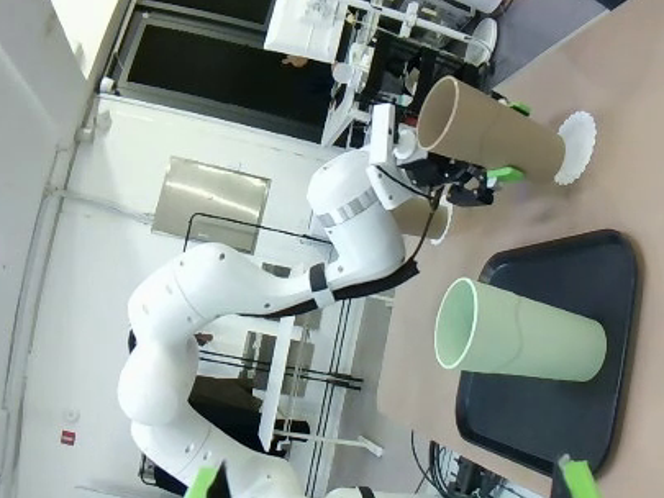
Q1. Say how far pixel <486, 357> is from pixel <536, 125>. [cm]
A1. ~30.6 centimeters

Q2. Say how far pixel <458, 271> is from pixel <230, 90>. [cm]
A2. ~416.2 centimeters

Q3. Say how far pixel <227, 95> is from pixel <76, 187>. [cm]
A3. ~142.5 centimeters

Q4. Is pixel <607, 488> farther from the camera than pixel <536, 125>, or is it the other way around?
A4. Pixel <536, 125>

